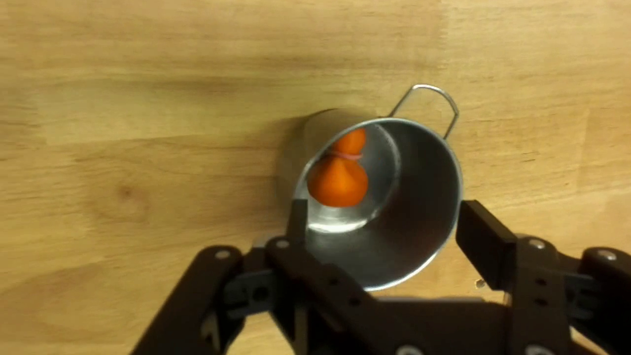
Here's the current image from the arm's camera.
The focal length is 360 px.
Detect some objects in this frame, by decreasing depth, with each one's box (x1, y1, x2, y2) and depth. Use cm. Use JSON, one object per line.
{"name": "orange object", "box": [308, 156, 368, 207], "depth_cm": 21.2}
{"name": "orange object", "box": [331, 128, 366, 155], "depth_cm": 20.8}

